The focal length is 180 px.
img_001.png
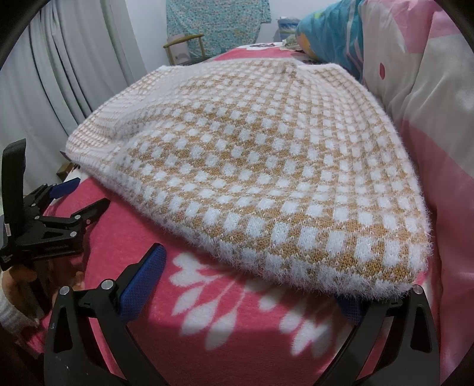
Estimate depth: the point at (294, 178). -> 4.1 inches
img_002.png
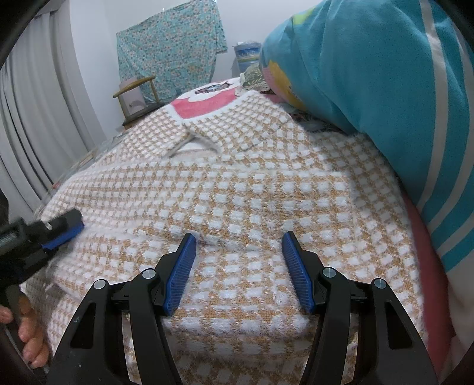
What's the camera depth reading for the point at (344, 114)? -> 6.0 inches
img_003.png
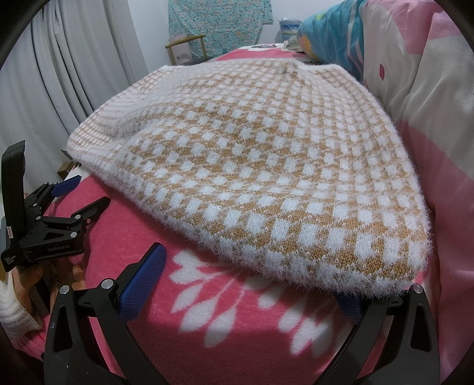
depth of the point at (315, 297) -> 3.1 inches
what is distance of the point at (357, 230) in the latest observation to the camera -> 2.4 inches
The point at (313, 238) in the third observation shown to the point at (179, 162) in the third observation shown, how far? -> 3.3 inches
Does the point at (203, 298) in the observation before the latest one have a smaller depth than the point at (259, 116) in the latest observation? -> Yes
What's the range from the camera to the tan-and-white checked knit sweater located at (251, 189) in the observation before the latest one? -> 5.5 inches
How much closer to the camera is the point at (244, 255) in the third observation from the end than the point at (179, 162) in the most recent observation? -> 1.1 inches
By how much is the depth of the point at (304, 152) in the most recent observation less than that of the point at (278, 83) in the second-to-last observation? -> 6.9 inches
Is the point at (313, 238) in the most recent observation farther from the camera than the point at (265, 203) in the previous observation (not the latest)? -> No
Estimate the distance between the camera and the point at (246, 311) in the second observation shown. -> 3.1 inches
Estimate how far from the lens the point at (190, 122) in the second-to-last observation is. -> 10.0 inches
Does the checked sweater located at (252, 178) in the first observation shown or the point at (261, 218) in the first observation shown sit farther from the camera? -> The checked sweater located at (252, 178) in the first observation shown
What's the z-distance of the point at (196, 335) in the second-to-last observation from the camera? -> 2.9 inches
